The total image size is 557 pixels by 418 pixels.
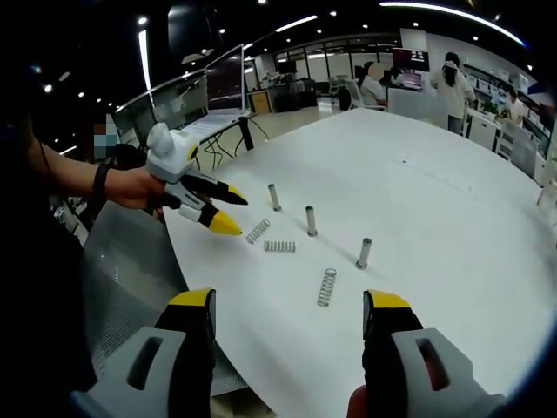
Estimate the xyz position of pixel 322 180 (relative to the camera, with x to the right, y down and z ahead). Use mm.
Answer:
(87, -75, 425)

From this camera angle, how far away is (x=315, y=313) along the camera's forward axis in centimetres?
21.1

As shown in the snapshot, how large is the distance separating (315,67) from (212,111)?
18.459 feet

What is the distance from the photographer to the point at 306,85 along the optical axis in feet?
14.641

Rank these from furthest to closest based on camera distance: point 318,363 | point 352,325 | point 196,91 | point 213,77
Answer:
point 196,91, point 213,77, point 352,325, point 318,363

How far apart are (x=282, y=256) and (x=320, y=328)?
0.130 metres

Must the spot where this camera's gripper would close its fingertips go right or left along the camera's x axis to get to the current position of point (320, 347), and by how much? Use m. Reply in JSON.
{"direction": "right", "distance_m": 0.038}

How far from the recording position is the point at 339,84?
14.161ft

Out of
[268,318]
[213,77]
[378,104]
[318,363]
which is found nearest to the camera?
[318,363]

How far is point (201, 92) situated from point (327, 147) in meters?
6.073

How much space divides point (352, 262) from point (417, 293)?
113 mm

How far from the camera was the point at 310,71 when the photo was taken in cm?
446.1

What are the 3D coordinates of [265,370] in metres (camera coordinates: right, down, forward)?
(-0.023, 0.190, 0.161)

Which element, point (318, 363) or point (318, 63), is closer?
point (318, 363)

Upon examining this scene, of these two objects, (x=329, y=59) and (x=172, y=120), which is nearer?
(x=329, y=59)

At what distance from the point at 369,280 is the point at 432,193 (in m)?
0.277

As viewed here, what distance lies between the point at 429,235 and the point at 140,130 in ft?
22.186

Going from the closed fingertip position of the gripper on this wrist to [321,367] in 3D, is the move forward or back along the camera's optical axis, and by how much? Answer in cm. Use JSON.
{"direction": "forward", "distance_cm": 3.0}

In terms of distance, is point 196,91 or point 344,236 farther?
point 196,91

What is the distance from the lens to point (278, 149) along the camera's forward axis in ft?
2.020

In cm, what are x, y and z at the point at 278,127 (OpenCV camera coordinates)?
(-14.3, -167.8, 337.2)

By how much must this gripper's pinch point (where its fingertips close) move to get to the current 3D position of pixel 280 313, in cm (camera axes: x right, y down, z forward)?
(-1.0, 7.2, 9.3)

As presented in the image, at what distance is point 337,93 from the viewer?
3.956 m

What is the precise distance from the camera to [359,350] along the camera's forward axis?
16.0 centimetres

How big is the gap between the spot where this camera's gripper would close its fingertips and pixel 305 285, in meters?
0.128

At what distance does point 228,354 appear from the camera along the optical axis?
7.06 inches

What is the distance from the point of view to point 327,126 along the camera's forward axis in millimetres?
734
